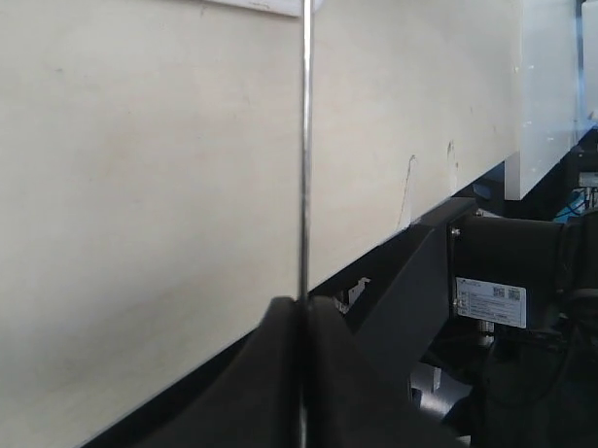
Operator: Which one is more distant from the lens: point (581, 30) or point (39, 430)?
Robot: point (581, 30)
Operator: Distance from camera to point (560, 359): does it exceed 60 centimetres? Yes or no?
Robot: No
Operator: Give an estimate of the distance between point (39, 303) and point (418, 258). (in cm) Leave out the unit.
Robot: 31.7
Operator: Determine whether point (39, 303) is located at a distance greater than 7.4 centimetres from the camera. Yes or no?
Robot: Yes
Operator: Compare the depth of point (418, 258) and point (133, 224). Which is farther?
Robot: point (418, 258)
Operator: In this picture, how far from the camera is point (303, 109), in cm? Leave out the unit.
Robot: 28.6
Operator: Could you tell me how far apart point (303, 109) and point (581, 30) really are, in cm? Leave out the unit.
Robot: 134.8
